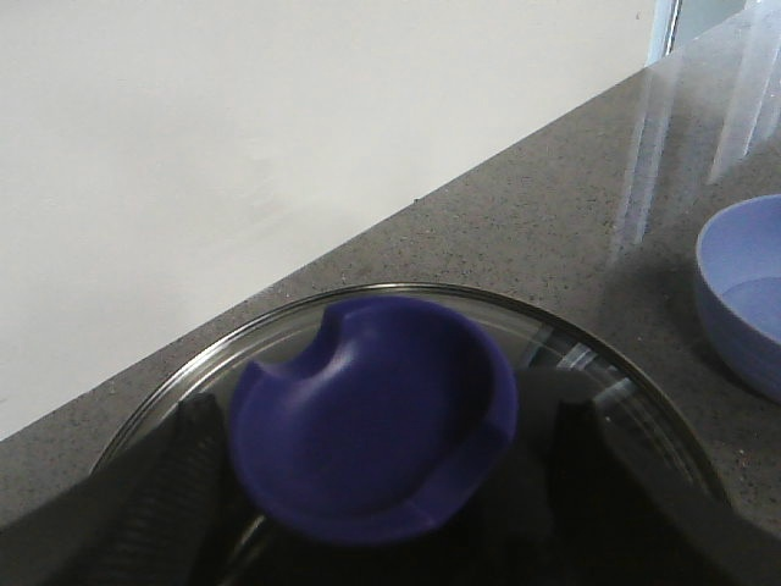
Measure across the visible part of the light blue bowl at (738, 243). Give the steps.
Physical size ≈ 10.4 cm
Edges: (738, 204), (738, 372)
Size in pixels = 372 - 204 = 168 px
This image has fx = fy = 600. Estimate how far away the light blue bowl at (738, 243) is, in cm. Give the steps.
Depth = focal length · physical size / size in pixels = 600 · 10.4 / 168 = 37.1 cm
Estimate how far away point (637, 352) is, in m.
0.38
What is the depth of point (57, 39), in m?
0.29
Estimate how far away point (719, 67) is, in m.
0.67
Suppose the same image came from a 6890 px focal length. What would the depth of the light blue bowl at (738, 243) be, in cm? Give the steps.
Depth = focal length · physical size / size in pixels = 6890 · 10.4 / 168 = 426.5 cm
